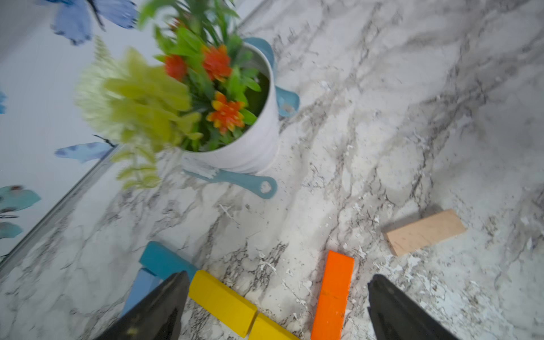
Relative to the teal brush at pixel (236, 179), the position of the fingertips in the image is lower.
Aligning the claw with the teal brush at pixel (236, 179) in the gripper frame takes 6 centimeters to the left and 5 centimeters down.
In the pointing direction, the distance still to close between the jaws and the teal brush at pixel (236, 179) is 19 centimeters.
